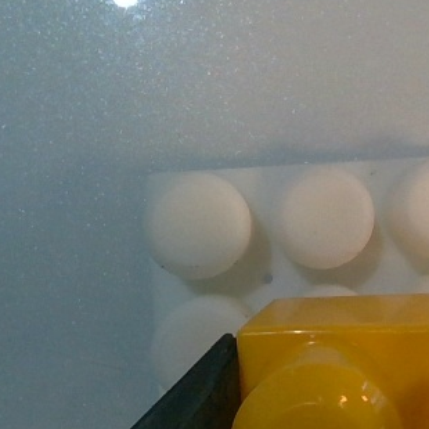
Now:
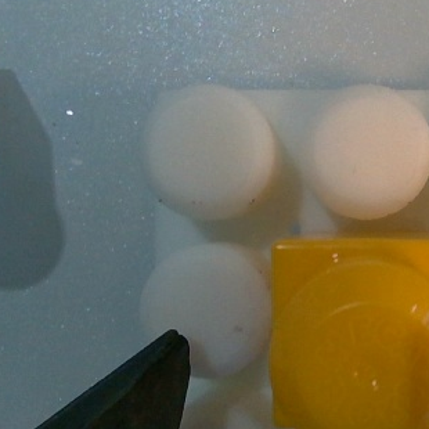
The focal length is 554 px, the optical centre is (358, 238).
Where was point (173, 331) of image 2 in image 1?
on the gripper
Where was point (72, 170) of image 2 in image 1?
out of view
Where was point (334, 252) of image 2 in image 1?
moved
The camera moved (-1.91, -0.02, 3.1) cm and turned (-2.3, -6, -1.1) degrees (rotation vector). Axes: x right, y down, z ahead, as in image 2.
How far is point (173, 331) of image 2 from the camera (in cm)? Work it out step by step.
Same point in image 1: it moves with the camera, so can't triangulate
Estimated depth ≈ 9.7 cm
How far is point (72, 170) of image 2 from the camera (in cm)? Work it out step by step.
Same point in image 1: out of view, so can't triangulate
Estimated depth ≈ 13.3 cm
